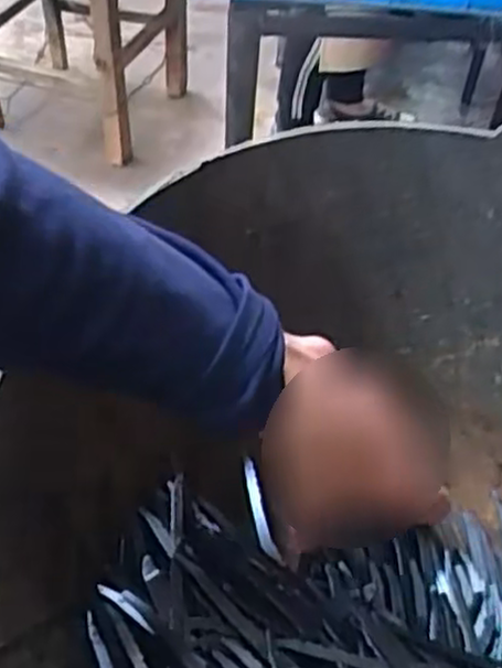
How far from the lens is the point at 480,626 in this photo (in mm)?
467

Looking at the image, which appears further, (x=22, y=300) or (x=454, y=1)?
(x=454, y=1)

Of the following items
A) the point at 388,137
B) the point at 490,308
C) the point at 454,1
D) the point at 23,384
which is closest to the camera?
the point at 23,384

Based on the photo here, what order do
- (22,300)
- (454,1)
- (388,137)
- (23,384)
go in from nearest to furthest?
(22,300)
(23,384)
(388,137)
(454,1)

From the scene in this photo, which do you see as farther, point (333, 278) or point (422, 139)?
point (333, 278)

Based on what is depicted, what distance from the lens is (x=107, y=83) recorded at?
1880 mm

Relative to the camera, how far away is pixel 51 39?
7.925 feet

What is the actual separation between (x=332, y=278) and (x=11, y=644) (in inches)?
11.57

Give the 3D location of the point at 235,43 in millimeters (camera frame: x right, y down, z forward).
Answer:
(-23, -401, 1130)

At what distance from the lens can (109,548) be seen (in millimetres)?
461

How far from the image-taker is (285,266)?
20.30 inches

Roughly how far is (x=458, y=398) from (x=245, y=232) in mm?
199

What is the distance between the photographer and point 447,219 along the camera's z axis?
0.489 meters

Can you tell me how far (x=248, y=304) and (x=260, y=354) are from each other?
0.98 inches

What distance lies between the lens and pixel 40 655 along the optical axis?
1.262 ft

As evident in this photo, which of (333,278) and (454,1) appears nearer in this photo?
(333,278)

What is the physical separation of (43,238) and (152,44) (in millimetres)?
1869

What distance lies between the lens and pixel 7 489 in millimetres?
387

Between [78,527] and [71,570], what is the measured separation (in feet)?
0.078

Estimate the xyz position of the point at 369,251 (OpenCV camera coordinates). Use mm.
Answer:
(72, -51, 511)

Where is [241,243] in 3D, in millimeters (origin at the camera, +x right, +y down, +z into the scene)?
(-7, -55, 493)

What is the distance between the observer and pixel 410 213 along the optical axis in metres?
0.489

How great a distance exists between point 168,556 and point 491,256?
259 millimetres
